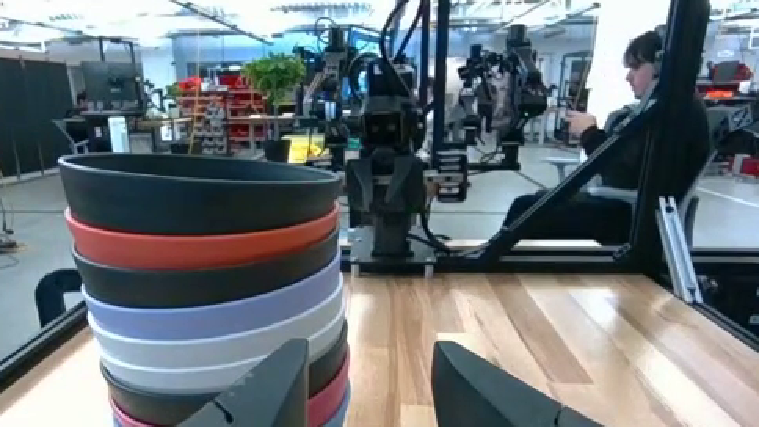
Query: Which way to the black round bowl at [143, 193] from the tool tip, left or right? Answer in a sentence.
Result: In this image, the black round bowl at [143, 193] sits on the gripper's left.
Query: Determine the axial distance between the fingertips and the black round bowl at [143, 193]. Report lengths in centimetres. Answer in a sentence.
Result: Along the gripper's pointing direction, the black round bowl at [143, 193] lies ahead of the fingertips by 12.1 cm.
